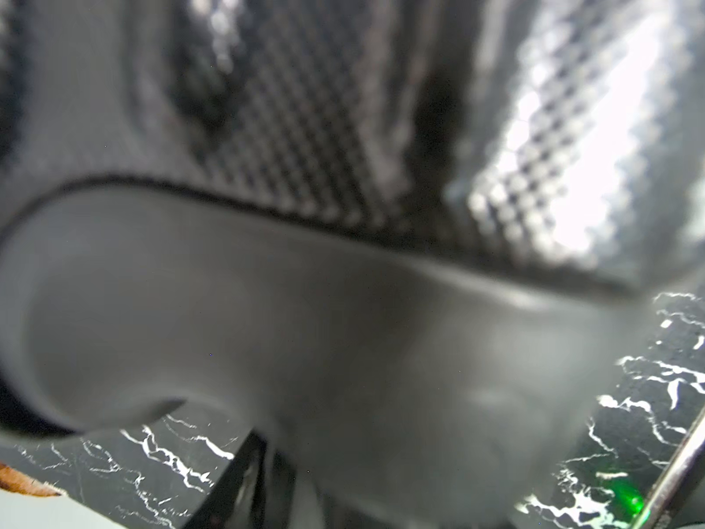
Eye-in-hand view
What is the distance between the camera and pixel (698, 446), in cm? Reply in plain English. Answer: Around 24.2 cm.
Pixel (180, 454) nearer to the lens than pixel (246, 440)? Answer: no
Please give distance of pixel (180, 454) from pixel (127, 467). Use cm. Reply in plain English. Answer: The distance is about 7.2 cm.
Pixel (132, 507) and pixel (620, 497): distance, in cm? Reply in plain English. Answer: About 48.5 cm apart.
Along the viewing direction, how far away is pixel (620, 497), in cm? Reply in plain English. Answer: Somewhere near 25.4 cm.
